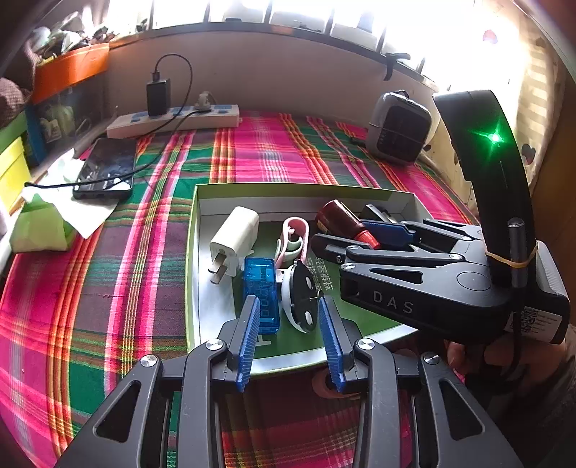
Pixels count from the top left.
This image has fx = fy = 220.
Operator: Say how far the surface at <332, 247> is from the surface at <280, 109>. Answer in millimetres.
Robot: Best guess: 448 mm.
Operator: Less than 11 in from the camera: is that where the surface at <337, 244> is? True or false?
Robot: true
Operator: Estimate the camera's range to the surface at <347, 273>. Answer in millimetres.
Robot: Depth: 104 mm.
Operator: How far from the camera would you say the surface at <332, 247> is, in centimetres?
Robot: Maybe 15.4 cm.
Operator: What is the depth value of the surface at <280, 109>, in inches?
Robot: Close to 18.1 in.
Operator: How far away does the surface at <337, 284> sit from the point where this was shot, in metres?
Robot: Approximately 0.172 m.
